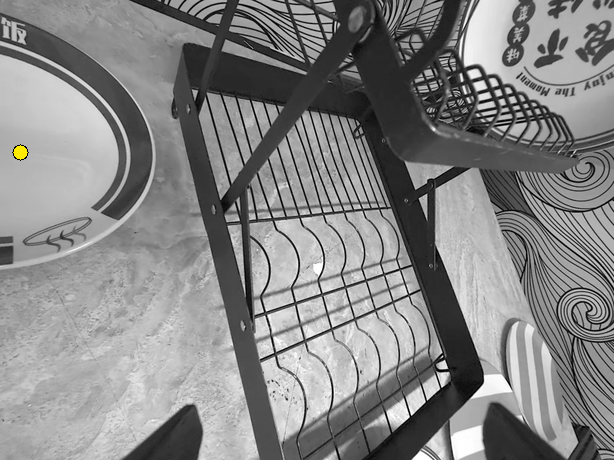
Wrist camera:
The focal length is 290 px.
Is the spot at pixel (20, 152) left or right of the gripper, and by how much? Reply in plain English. The lateral shift required before the jaws line up with the spot at pixel (20, 152) is 248 mm to the left.
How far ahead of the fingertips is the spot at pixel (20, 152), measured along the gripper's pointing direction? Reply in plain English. In the pointing direction, the distance still to close between the jaws and the spot at pixel (20, 152) is 170 mm.
